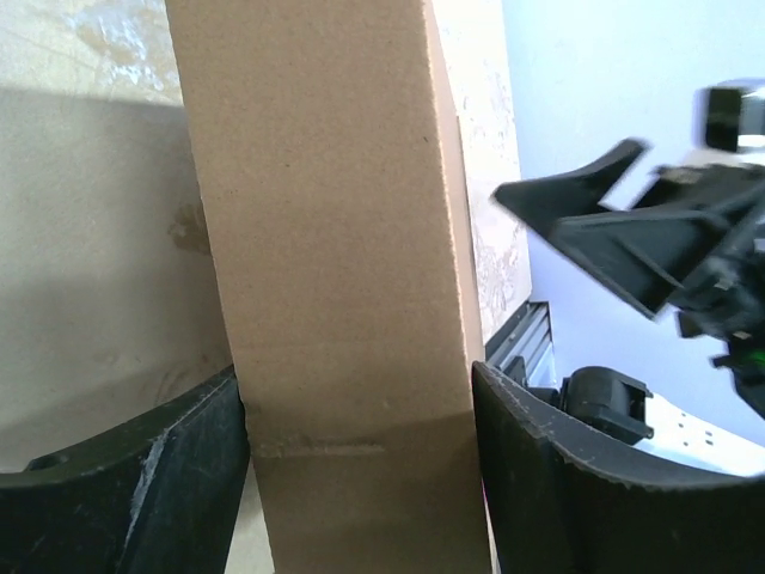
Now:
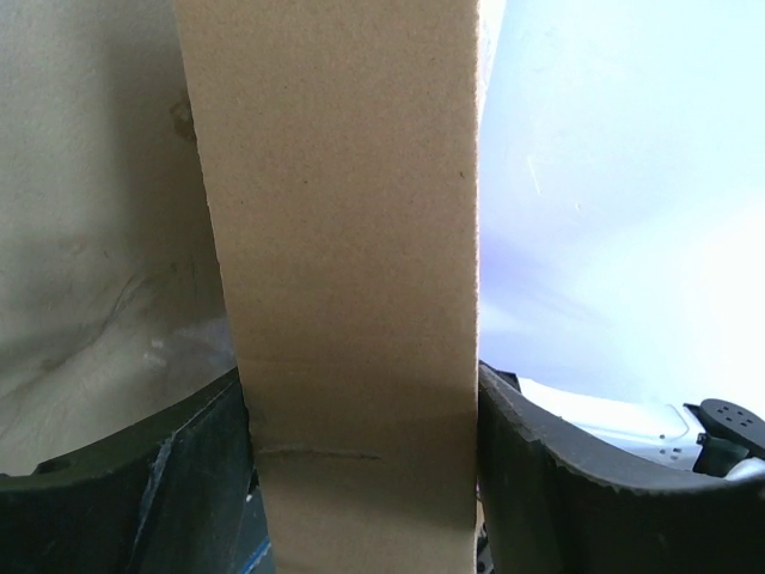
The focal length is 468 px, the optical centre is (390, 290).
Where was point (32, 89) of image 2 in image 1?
[47, 246]
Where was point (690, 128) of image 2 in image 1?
[748, 73]
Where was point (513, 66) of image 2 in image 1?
[533, 87]
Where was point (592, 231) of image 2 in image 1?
hidden
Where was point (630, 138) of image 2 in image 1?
[681, 108]
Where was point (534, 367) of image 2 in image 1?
[665, 378]
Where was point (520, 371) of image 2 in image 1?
[650, 386]
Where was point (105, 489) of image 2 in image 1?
on the gripper
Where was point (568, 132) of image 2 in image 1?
[611, 127]
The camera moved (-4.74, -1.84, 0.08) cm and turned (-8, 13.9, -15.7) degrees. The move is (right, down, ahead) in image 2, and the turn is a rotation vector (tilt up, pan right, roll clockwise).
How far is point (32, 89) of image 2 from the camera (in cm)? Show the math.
Same point in image 1: (47, 246)
Lens distortion: small
Without the rotation = (47, 246) rotated by (8, -13.9, 15.7) degrees = (-146, 19)
Disparity in x = -146 - 32 = -178 px
Pixels from centre = -146 - 390 = -536 px
Depth = (focal length * move right - pixels from centre * move ahead) / disparity = (468 * (-4.74) - (-536) * 0.08) / (-178) = (-2218.32 - (-42.88)) / (-178) = -2175.44 / (-178) = 12.2 cm
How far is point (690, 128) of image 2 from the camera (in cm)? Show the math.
Same point in image 1: (748, 73)
Lens distortion: small
Without the rotation = (748, 73) rotated by (8, -13.9, 15.7) degrees = (655, 113)
Disparity in x = 655 - 690 = -35 px
Pixels from centre = 655 - 390 = 265 px
Depth = (focal length * move right - pixels from centre * move ahead) / disparity = (468 * (-4.74) - 265 * 0.08) / (-35) = (-2218.32 - 21.2) / (-35) = -2239.52 / (-35) = 64.0 cm
